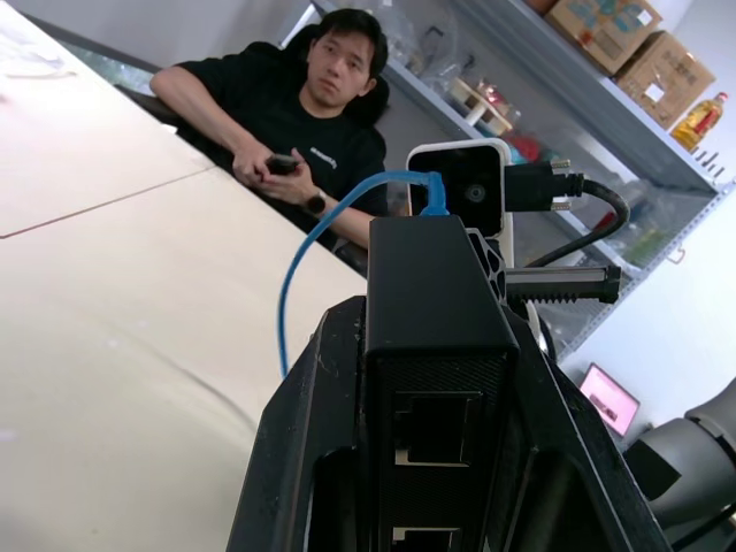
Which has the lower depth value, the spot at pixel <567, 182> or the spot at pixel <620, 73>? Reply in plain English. Weighing the spot at pixel <567, 182> against the spot at pixel <620, 73> for camera distance, the nearer is the spot at pixel <567, 182>.
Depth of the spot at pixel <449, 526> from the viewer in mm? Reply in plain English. The distance from the camera to the spot at pixel <449, 526> is 73 mm.
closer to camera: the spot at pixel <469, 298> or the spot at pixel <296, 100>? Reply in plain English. Of the spot at pixel <469, 298> and the spot at pixel <296, 100>, the lower depth value goes to the spot at pixel <469, 298>.
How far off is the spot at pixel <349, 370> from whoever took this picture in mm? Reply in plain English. The spot at pixel <349, 370> sits 67 mm from the camera.
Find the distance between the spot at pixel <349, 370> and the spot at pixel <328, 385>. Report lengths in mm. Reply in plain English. distance from the spot at pixel <349, 370> to the spot at pixel <328, 385> is roughly 4 mm
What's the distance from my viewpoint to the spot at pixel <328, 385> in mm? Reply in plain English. In this image, the depth of the spot at pixel <328, 385> is roughly 65 mm.
